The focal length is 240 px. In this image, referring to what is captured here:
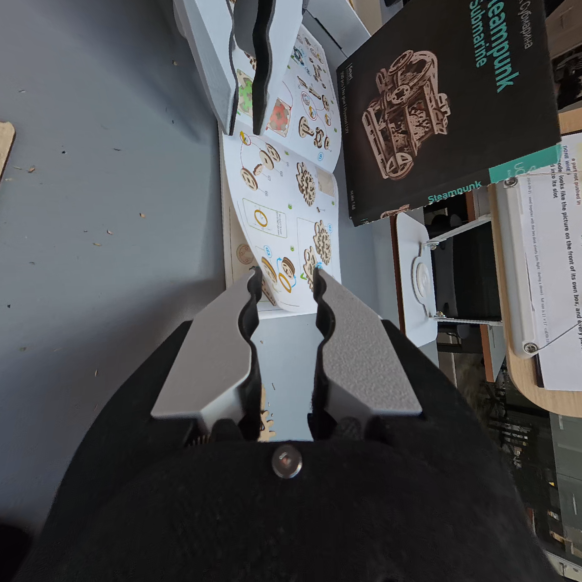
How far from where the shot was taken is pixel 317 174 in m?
0.245

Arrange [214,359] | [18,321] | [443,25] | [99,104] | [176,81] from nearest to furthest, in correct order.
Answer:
[214,359] < [18,321] < [99,104] < [176,81] < [443,25]

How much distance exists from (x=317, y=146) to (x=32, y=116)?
208 millimetres

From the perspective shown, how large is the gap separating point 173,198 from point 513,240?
0.350m

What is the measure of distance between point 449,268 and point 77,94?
4.564 ft

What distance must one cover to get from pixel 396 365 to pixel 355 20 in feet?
1.297

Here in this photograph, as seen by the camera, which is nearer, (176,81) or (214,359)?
(214,359)

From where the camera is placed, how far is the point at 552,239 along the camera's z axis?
0.906ft

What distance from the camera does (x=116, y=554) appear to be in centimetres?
3.9

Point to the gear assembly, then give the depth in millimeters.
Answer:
[267,422], 182 millimeters

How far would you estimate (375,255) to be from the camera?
331 mm

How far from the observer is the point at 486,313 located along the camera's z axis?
1073 mm

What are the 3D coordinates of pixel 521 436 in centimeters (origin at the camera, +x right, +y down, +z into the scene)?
(323.1, 203.6, 342.7)

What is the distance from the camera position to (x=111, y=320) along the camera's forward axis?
0.121 meters

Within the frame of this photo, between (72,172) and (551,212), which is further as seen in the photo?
(551,212)

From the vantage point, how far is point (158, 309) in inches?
5.38

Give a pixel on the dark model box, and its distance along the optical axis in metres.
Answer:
(441, 104), 0.220 metres

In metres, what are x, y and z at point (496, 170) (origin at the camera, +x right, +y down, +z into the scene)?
(0.164, -0.096, 0.195)

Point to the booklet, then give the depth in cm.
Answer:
[283, 204], 20.8 cm

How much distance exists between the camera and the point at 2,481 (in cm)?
9.3
